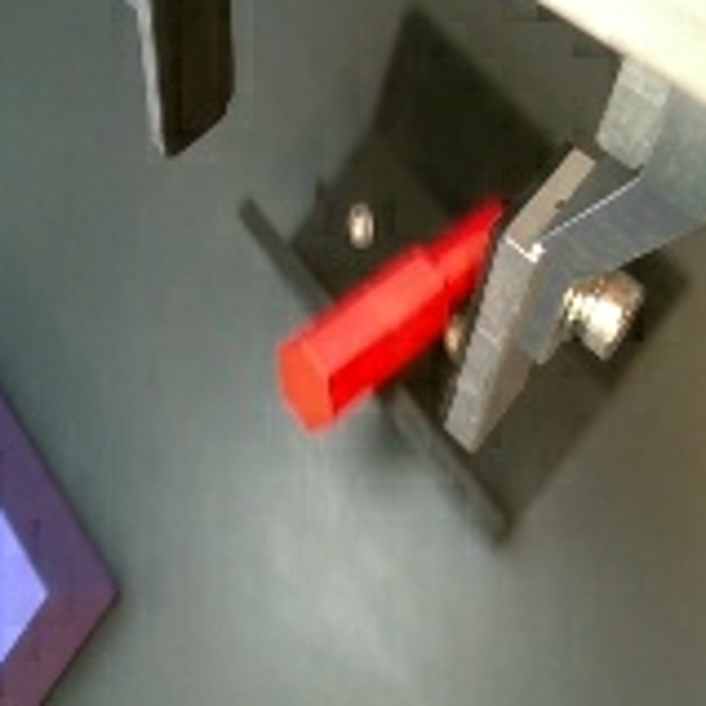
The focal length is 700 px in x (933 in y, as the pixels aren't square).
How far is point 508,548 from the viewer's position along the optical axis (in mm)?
257

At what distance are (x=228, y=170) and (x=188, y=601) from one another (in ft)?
0.459

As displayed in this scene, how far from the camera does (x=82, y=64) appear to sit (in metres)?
0.331

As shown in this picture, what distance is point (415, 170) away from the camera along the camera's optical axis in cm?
27.9

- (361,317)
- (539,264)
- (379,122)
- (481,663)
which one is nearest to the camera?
(539,264)

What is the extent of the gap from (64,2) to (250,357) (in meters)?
0.177

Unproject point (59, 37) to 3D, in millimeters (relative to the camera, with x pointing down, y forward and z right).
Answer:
(-119, 336, -147)

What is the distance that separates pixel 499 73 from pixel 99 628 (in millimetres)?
237

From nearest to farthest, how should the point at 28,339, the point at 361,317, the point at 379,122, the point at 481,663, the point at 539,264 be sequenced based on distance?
the point at 539,264, the point at 361,317, the point at 481,663, the point at 379,122, the point at 28,339

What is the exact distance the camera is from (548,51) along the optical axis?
0.286 meters

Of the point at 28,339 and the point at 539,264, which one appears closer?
the point at 539,264

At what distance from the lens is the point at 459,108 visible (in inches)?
10.08

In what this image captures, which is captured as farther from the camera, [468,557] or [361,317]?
[468,557]

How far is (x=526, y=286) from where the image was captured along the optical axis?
11.2 centimetres

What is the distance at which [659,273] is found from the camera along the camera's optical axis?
0.745 feet

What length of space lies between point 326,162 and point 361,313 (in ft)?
0.347

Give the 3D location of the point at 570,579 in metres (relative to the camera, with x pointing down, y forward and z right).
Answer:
(0.060, 0.251, 0.075)

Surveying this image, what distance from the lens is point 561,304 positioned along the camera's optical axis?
0.112 meters

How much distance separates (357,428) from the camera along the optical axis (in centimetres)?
27.4

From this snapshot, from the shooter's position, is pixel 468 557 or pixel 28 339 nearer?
pixel 468 557

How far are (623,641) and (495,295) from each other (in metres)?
0.165

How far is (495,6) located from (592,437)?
136 mm

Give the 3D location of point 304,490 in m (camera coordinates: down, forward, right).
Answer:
(0.041, 0.274, -0.020)
